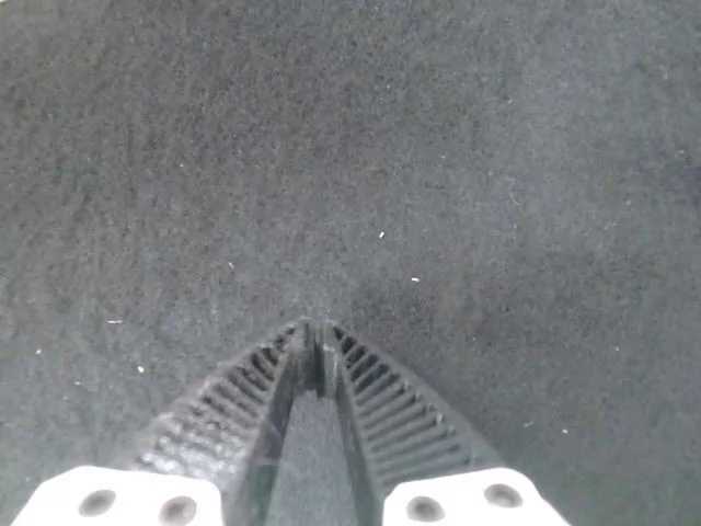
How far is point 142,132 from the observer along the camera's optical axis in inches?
6.13

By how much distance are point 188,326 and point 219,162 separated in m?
0.05

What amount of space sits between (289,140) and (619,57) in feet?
0.35

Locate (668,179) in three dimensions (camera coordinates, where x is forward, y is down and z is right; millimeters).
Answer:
(152, -23, 99)

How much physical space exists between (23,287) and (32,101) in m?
0.06

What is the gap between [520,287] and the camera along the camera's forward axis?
152mm

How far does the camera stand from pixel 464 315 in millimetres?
151

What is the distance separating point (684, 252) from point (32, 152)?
0.20 m

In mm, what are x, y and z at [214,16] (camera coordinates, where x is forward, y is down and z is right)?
(157, -75, -41)

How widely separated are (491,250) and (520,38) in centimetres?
6.7

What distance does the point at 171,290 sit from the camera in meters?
0.15

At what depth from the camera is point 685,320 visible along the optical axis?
0.492 feet

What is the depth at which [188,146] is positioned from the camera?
155mm

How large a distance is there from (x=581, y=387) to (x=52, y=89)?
0.19m

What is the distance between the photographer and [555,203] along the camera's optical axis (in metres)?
0.15

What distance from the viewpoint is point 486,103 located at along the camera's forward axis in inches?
6.11

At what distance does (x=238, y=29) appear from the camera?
15.7cm

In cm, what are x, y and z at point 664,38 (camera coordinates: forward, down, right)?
(15.5, -6.8, 10.0)
